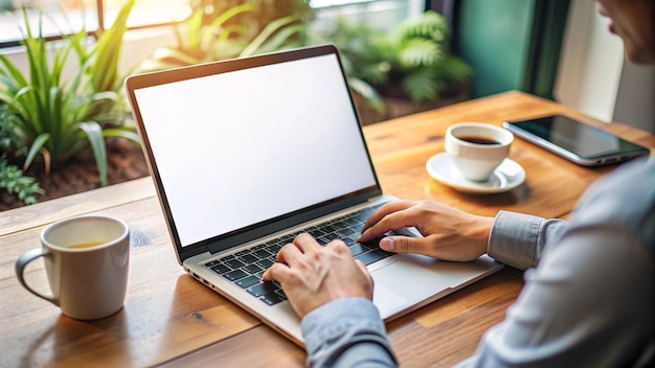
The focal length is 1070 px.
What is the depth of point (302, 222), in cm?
122.9
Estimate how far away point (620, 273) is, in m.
0.845
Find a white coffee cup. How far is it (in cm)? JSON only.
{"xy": [83, 266], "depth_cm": 101.0}
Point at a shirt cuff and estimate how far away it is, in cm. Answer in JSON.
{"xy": [341, 325], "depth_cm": 98.0}
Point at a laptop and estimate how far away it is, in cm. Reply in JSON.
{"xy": [273, 177], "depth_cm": 122.3}
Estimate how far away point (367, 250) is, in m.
1.172
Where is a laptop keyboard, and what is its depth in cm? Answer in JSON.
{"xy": [267, 253], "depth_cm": 115.7}
